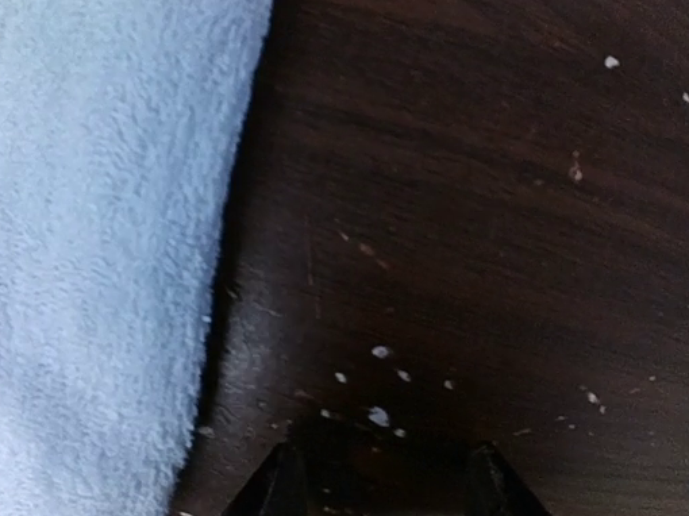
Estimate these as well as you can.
### Compute the x-y correction (end-effector frame, no approach) needed to point the gripper at the towel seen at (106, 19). [cm] No need to be exact.
left by 6 centimetres, up by 9 centimetres

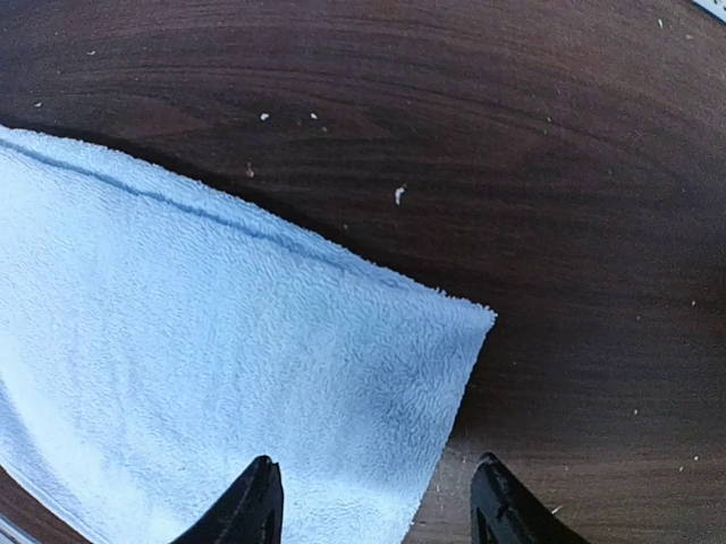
### Compute the x-y correction (end-effector frame, no approach) needed to point the gripper at the towel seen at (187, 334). [cm] No need to be exact.
left by 7 centimetres, up by 1 centimetre

